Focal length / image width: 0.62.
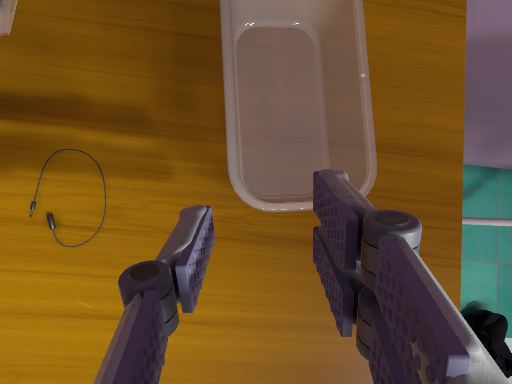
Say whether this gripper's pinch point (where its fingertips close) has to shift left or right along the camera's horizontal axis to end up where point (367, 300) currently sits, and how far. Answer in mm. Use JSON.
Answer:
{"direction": "right", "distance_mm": 30}

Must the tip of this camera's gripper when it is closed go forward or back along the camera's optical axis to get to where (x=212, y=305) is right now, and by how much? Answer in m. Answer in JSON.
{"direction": "forward", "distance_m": 0.107}

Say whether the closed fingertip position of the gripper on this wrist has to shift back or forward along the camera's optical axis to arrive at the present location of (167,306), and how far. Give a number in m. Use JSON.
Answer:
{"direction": "back", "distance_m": 0.035}

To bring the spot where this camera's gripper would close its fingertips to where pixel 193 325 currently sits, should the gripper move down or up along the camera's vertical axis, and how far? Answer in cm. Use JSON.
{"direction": "down", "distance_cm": 7.7}

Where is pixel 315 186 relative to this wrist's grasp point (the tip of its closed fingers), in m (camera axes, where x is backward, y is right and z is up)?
(-0.004, 0.021, 0.021)

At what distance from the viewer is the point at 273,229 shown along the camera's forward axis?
0.809ft

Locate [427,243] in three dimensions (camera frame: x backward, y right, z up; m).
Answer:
(-0.260, 0.137, -0.041)

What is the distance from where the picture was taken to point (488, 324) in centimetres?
99.8

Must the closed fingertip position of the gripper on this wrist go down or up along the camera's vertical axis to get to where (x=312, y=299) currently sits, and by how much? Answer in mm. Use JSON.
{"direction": "down", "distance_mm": 62}

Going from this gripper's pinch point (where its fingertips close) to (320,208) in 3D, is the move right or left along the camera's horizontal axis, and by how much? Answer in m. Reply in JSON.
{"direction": "right", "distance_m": 0.022}

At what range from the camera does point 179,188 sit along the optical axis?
9.51 inches

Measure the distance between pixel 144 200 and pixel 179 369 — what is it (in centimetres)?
12.2

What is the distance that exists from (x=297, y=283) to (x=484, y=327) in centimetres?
112.7

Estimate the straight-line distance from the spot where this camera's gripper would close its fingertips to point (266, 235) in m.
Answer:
0.12

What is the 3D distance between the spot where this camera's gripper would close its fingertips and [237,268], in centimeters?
11.9

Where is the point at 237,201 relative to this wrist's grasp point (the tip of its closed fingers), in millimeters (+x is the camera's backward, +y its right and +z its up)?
(-116, -17, 12)

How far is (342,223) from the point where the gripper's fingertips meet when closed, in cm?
4.2

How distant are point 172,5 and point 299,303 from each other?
0.818 feet

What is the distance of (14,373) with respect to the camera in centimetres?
21.8

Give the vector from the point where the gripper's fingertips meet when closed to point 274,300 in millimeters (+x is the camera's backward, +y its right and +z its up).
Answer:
(-113, 11, -61)
